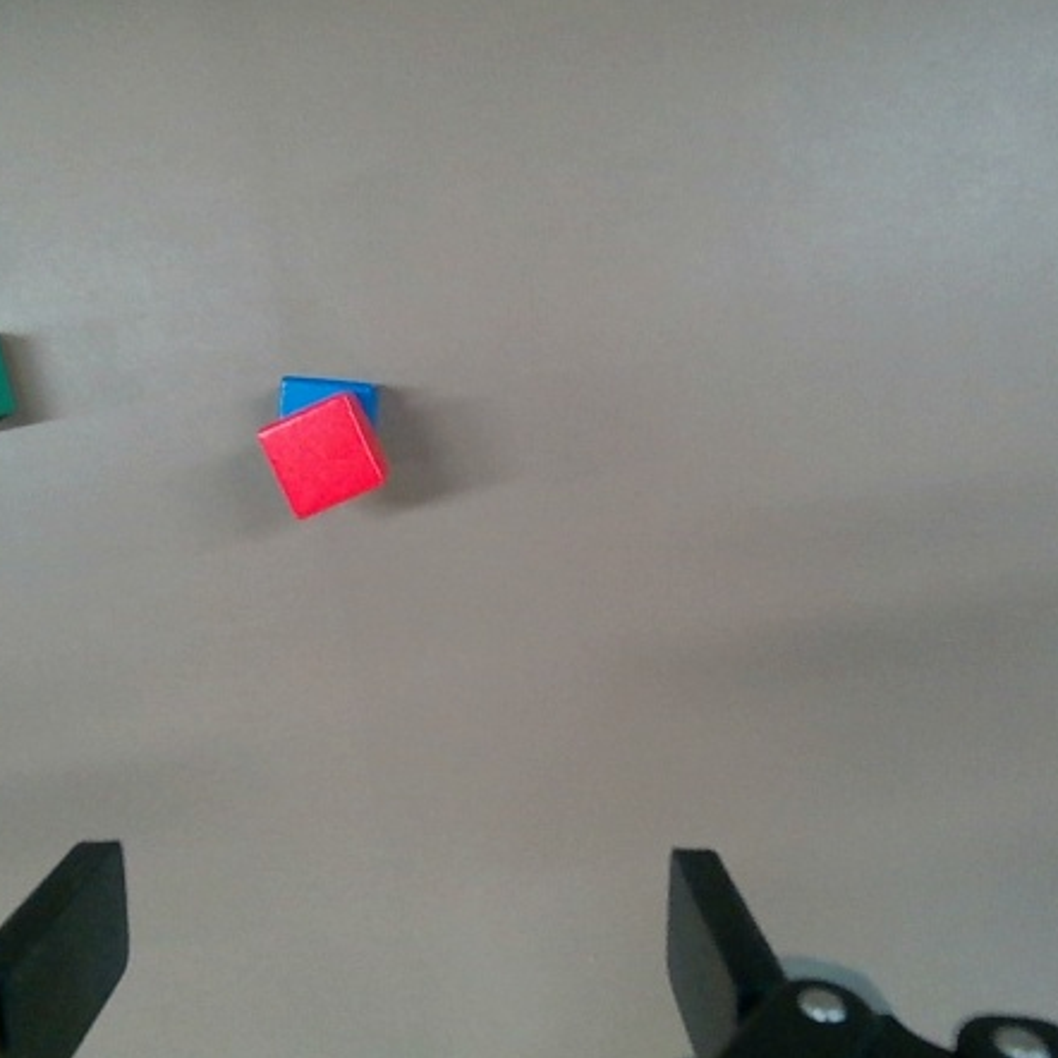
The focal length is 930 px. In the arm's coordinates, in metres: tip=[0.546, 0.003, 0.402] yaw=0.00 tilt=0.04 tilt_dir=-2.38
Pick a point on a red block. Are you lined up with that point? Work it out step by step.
Red block: pixel (321, 448)
Spot straight below the gripper: (464, 537)
Offset right in the picture ≈ -0.067 m
Offset up in the picture ≈ 0.060 m
Picture right, in the arm's axes = (cos(yaw), sin(yaw)) = (cos(0.00), sin(0.00)) = (1.000, 0.000)
Picture up, in the arm's axes = (-sin(yaw), cos(yaw)) = (0.000, 1.000)
Move = offset right * picture right + offset up * picture up = -0.067 * (1.000, 0.000) + 0.060 * (0.000, 1.000) = (-0.067, 0.060) m
Goal = tip + move = (0.546, 0.003) + (-0.067, 0.060) = (0.479, 0.063) m
Length of the move = sqrt((-0.067)^2 + 0.060^2) = 0.090 m
Lined up (within 0.02 m)? 0.090 >= 0.02, so no
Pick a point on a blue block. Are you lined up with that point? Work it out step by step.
Blue block: pixel (300, 388)
Spot straight below the gripper: (464, 537)
Offset right in the picture ≈ -0.086 m
Offset up in the picture ≈ 0.090 m
Picture right, in the arm's axes = (cos(yaw), sin(yaw)) = (cos(0.00), sin(0.00)) = (1.000, 0.000)
Picture up, in the arm's axes = (-sin(yaw), cos(yaw)) = (0.000, 1.000)
Move = offset right * picture right + offset up * picture up = -0.086 * (1.000, 0.000) + 0.090 * (0.000, 1.000) = (-0.086, 0.090) m
Goal = tip + move = (0.546, 0.003) + (-0.086, 0.090) = (0.460, 0.093) m
Length of the move = sqrt((-0.086)^2 + 0.090^2) = 0.124 m
Lined up (within 0.02 m)? 0.124 >= 0.02, so no
